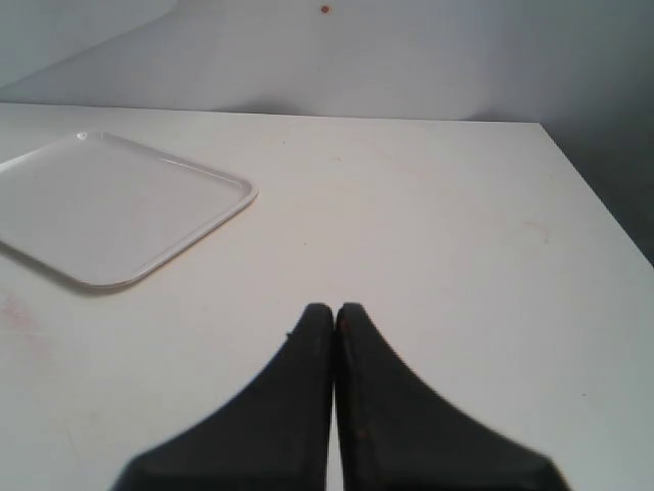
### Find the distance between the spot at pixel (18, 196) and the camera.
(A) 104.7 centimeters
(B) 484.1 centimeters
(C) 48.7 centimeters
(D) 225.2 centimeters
(C) 48.7 centimeters

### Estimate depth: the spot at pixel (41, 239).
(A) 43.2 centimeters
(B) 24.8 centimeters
(A) 43.2 centimeters

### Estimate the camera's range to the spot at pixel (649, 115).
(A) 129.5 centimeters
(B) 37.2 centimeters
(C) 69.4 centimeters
(C) 69.4 centimeters

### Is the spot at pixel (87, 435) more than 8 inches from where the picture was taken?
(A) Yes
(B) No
(A) Yes

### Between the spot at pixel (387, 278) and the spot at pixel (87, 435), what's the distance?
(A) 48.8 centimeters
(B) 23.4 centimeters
(B) 23.4 centimeters

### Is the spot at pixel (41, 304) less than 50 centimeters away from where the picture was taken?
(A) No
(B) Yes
(B) Yes

